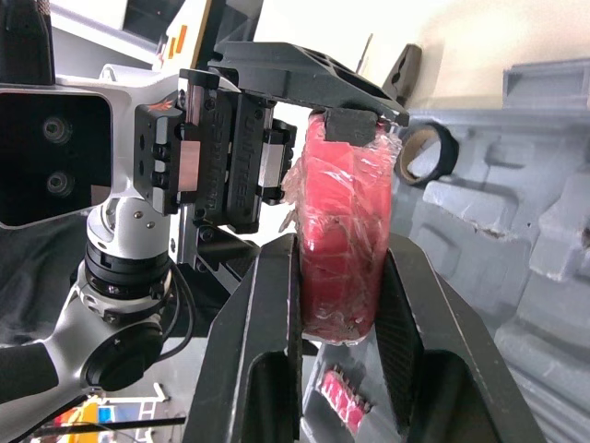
Range to pixel (x=349, y=104) in centimeters?
8.9 centimetres from the camera.
pixel (x=107, y=317) vs pixel (x=43, y=69), which is further away
It would be pixel (x=107, y=317).
How far does the camera sit from pixel (x=552, y=337) in centimeters?
I'd estimate 14.9 centimetres.
distance from camera to pixel (x=437, y=127) in centimeters?
21.9 centimetres from the camera.
Compute the depth difference, pixel (x=172, y=289) minus pixel (x=252, y=215). I need it in centimeters.
Close to 15.3 centimetres.
Find the distance between pixel (x=552, y=337) and pixel (x=43, y=69). I need it in centimeters.
My estimate is 22.6 centimetres.
